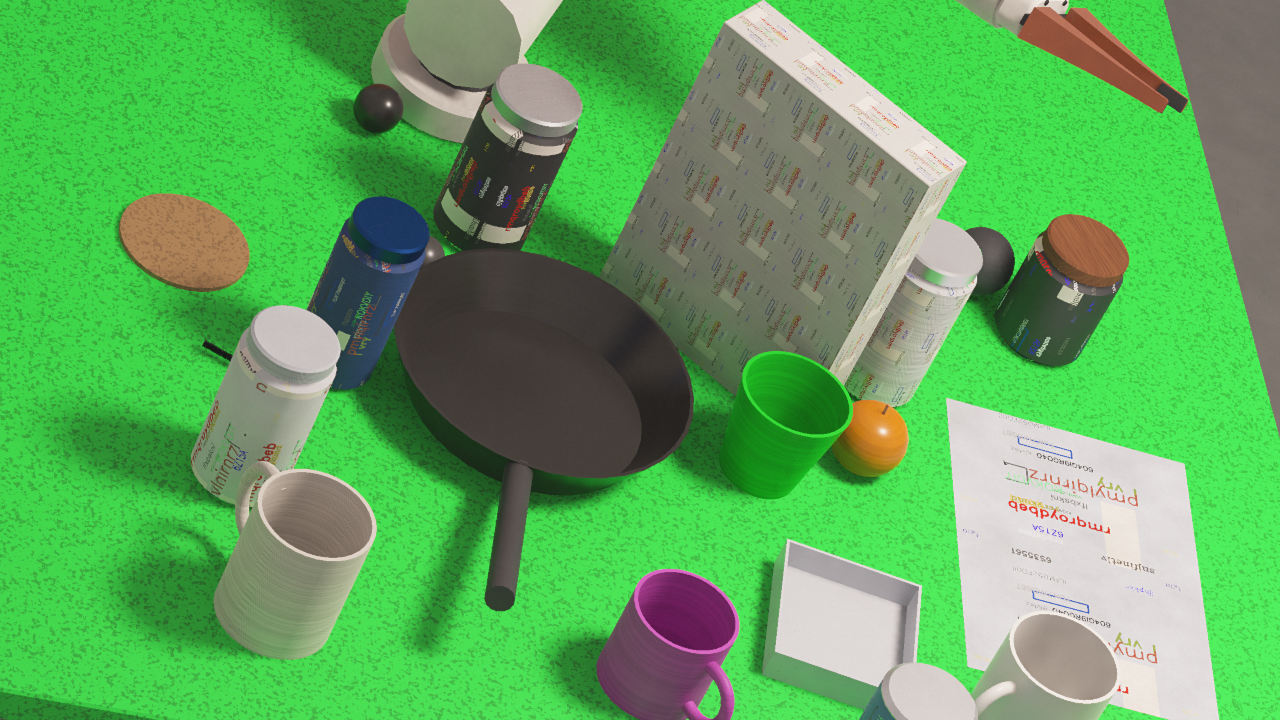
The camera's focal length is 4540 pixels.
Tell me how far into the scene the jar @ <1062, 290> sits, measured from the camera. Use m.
About 3.65 m
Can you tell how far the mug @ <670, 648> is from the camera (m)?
About 3.20 m
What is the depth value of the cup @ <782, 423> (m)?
About 3.50 m
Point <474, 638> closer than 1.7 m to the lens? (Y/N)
N
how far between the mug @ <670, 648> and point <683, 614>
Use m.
About 0.08 m
